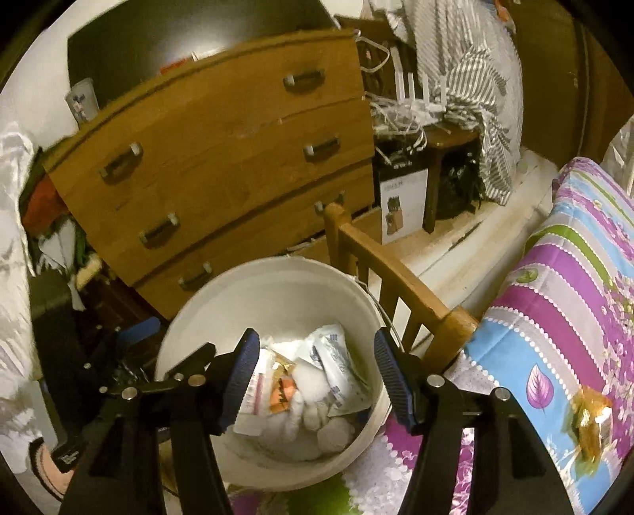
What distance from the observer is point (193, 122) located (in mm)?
370

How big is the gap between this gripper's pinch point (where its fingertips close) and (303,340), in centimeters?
24.7

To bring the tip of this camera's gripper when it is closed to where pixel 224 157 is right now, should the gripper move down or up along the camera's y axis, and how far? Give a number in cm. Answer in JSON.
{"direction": "up", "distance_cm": 27.6}

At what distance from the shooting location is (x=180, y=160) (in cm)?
40.3

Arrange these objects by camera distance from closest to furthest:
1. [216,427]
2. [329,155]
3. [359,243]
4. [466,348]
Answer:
[216,427] → [466,348] → [359,243] → [329,155]

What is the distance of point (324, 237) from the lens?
74.0cm

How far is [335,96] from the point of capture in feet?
1.580

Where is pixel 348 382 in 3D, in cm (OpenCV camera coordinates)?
(4.2, 14.6, 29.6)

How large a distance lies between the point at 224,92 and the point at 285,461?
646 mm

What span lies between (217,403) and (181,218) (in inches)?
20.13

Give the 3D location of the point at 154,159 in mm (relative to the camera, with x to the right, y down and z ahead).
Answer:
(-323, -221, 369)

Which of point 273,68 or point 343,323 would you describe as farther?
point 273,68

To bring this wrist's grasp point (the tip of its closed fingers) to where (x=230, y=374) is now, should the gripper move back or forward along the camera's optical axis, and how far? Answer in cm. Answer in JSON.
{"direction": "back", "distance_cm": 5.0}

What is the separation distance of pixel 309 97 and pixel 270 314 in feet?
1.564

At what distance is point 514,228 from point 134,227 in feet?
4.684

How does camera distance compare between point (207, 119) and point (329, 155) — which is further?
point (329, 155)

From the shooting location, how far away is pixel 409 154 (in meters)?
0.714

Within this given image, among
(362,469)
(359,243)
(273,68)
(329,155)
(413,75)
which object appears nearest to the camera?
(362,469)

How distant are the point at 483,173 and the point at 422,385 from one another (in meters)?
1.073

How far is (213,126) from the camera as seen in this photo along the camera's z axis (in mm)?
398

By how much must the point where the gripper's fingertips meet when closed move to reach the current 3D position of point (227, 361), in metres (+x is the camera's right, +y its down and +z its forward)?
(-0.036, -0.001, -0.043)

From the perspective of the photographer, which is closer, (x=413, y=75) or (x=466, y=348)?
(x=466, y=348)

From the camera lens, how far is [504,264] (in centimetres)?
77.9

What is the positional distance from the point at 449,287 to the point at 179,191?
87.0cm

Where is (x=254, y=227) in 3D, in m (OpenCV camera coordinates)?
(-0.161, -0.112, 0.604)

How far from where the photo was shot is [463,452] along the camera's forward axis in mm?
133

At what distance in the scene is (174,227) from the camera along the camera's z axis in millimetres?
473
